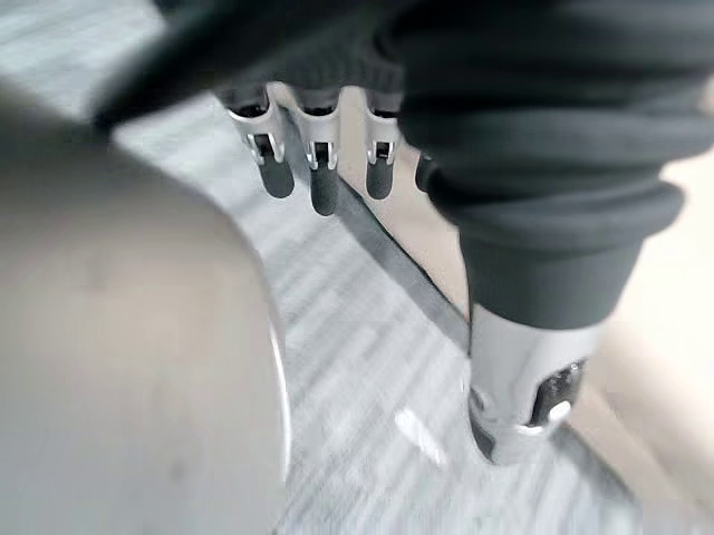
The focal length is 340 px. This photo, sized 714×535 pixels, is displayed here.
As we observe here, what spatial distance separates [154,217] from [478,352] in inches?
4.41

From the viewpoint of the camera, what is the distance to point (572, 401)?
77 mm

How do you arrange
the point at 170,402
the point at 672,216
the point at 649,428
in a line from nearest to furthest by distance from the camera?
the point at 672,216
the point at 170,402
the point at 649,428

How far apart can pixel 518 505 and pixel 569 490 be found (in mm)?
199

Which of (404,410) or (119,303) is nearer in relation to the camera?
(119,303)

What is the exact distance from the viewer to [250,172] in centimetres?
59.3

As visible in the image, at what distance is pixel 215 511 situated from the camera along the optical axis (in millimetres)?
102

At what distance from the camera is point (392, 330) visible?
681mm

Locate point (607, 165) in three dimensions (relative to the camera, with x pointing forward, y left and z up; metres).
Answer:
(0.051, -0.036, 0.017)

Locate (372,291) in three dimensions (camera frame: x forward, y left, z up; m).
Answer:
(0.674, -0.014, -0.029)

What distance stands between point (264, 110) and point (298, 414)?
0.523 m

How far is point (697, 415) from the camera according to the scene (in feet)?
1.597

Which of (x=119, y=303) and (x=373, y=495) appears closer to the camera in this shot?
(x=119, y=303)

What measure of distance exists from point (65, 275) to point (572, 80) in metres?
0.111

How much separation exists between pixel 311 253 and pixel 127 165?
1.646ft

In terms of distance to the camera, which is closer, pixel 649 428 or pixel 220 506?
pixel 220 506

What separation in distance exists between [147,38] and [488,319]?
0.713 meters

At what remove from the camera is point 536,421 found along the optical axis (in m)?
0.071

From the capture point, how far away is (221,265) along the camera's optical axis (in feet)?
0.486

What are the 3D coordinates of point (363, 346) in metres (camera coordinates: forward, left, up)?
(0.643, 0.004, -0.132)

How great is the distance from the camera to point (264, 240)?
1.909ft

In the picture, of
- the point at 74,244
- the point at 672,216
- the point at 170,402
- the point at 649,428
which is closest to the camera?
the point at 672,216

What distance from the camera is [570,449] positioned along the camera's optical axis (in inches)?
34.72
